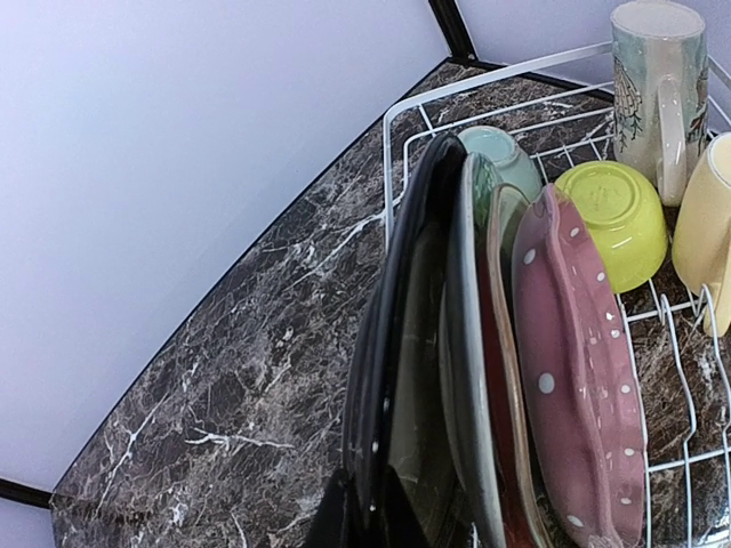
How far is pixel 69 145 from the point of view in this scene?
36.0cm

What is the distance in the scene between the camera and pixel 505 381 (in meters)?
0.103

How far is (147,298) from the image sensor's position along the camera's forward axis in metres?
0.517

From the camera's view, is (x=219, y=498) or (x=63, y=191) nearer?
(x=219, y=498)

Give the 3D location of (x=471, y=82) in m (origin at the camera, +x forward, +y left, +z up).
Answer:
(0.312, -0.103, 0.173)

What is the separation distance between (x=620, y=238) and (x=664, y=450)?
0.155m

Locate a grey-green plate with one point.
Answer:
(468,343)

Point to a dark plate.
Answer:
(388, 343)

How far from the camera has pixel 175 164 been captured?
0.452 metres

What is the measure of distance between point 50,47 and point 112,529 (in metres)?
0.633

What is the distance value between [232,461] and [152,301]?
275 millimetres

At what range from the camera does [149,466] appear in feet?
1.413

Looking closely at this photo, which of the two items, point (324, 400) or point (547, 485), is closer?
point (547, 485)

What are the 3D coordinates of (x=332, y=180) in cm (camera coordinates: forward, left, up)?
(52.5, 3.1, 12.9)

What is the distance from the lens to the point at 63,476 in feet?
1.818

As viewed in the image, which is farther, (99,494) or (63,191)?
(99,494)

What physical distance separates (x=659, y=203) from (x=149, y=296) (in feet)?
1.985

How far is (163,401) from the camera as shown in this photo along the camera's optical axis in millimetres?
478

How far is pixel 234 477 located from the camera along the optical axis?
1.187 feet
